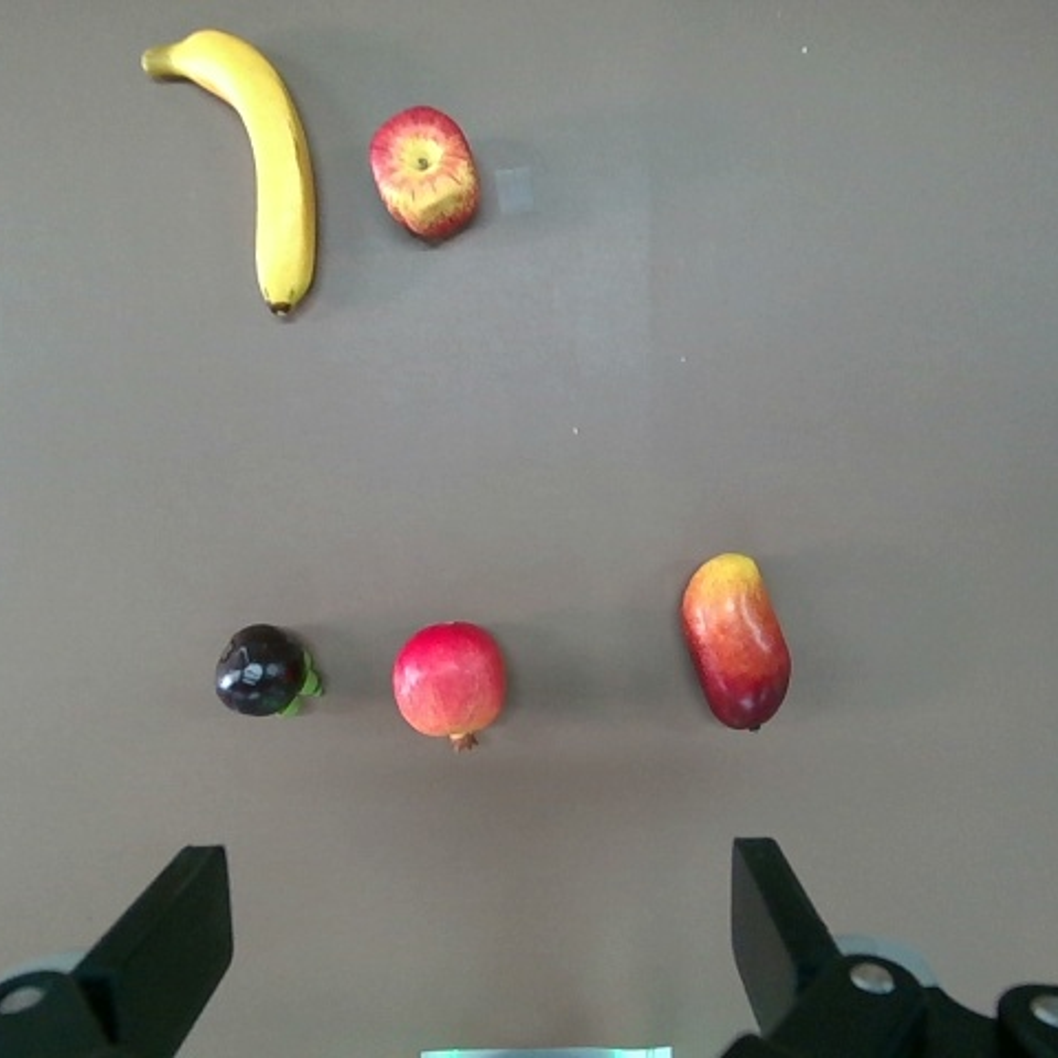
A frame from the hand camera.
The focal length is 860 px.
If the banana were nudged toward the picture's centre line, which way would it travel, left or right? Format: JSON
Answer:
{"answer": "right"}
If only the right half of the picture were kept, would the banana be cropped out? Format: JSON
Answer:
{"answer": "yes"}
